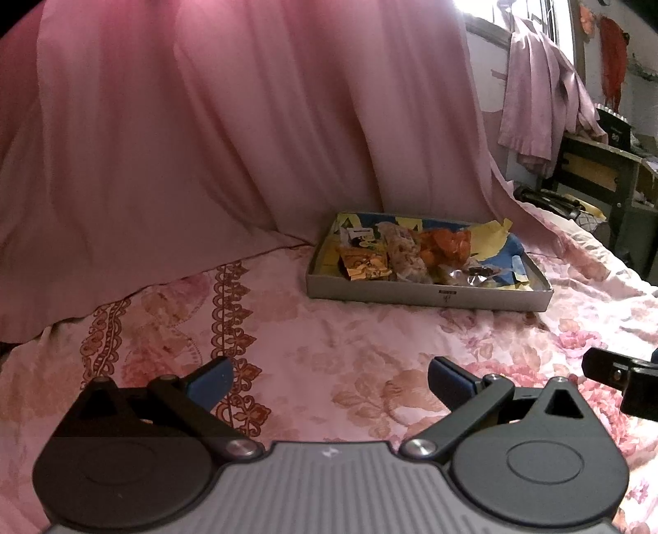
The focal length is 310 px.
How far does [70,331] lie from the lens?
290 millimetres

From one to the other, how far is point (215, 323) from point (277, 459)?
0.318m

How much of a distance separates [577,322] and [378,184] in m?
0.451

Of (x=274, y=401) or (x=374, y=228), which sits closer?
(x=274, y=401)

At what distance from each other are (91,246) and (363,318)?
0.458 meters

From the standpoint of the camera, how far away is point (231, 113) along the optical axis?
41.4 cm

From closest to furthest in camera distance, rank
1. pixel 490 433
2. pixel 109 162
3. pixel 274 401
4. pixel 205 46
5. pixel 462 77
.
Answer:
pixel 490 433 → pixel 274 401 → pixel 205 46 → pixel 109 162 → pixel 462 77

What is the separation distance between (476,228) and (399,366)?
1.276 feet

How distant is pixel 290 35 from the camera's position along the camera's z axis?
41.6 cm

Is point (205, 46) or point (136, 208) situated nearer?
point (205, 46)

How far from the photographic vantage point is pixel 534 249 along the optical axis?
0.500 metres

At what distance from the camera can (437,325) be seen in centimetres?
35.8

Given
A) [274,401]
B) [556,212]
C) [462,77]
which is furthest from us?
[556,212]

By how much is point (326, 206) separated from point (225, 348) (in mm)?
376

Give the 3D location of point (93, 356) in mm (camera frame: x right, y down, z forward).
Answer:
(-276, 83, 269)

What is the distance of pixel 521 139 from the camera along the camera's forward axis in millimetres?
705

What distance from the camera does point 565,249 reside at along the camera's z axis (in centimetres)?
46.7

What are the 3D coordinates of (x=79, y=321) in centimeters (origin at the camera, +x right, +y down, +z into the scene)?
(-34.3, 4.8, 30.9)

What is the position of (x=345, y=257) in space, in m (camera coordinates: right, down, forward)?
(0.019, -0.037, 0.407)

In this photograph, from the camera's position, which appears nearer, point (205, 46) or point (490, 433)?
point (490, 433)

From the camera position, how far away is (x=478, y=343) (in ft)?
1.079

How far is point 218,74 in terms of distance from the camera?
1.199 feet

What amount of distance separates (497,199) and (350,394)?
0.521 meters
